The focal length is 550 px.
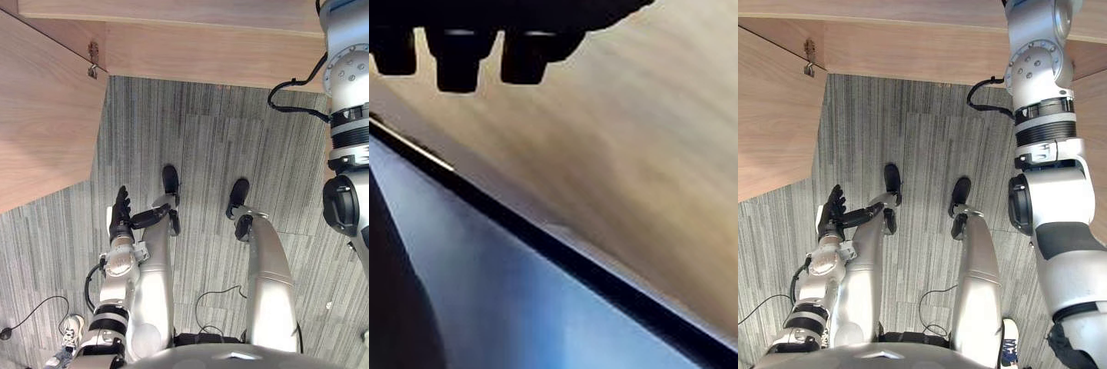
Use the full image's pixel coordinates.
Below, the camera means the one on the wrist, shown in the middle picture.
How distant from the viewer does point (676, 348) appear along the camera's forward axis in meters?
0.10

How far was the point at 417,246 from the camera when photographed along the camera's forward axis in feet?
0.39

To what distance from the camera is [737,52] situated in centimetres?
26.2

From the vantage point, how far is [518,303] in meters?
0.11

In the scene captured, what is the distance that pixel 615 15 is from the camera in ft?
0.25

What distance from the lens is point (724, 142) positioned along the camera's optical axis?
0.31 m

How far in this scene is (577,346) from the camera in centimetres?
11.0

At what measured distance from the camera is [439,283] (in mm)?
116

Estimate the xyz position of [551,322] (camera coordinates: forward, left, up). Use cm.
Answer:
(11.1, 0.1, -2.6)

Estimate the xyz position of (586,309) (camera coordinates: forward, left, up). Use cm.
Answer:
(11.0, -0.6, -2.3)

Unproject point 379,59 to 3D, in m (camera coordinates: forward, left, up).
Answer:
(0.099, 0.032, 0.023)

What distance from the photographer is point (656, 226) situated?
0.39 metres
